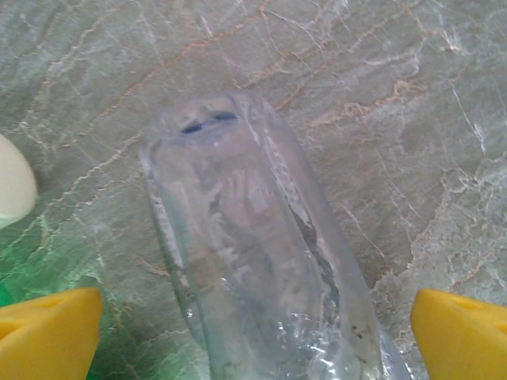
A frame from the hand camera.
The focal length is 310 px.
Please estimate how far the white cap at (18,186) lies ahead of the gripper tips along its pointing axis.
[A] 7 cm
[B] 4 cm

[B]

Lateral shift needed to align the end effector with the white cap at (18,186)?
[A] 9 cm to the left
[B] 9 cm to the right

[A]

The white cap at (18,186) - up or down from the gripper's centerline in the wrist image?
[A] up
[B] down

[A]

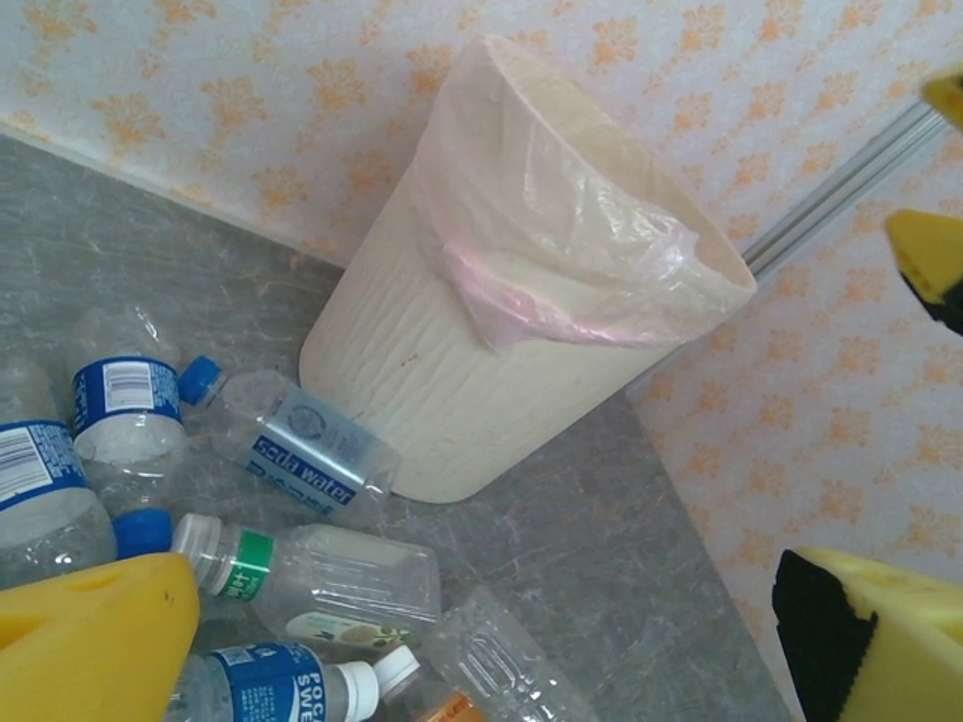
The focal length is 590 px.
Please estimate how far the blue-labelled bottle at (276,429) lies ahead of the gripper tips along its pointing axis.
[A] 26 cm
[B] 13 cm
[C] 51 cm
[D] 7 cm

[A]

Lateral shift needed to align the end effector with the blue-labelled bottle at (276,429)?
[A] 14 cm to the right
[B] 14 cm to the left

[B]

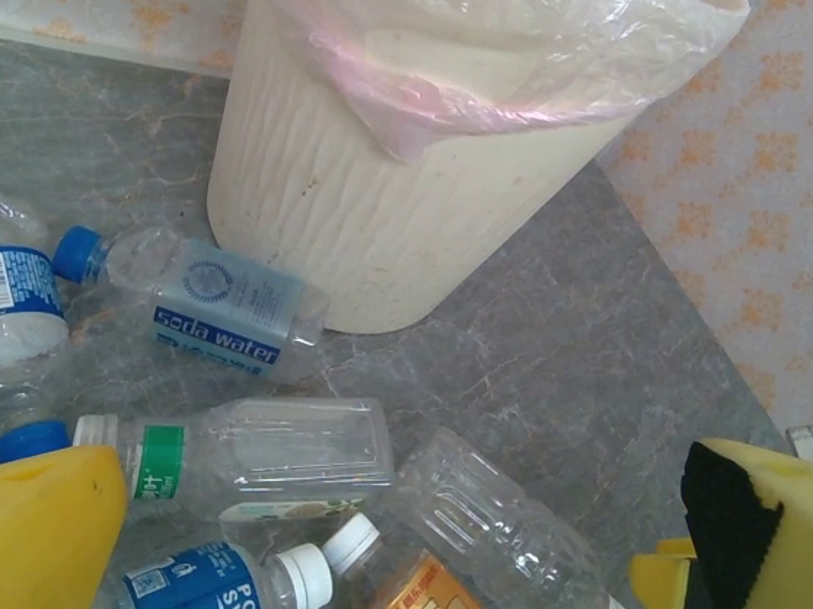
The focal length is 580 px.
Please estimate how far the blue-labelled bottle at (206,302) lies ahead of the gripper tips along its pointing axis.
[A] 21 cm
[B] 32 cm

[A]

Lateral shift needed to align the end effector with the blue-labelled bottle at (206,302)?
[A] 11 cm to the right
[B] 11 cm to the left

[B]

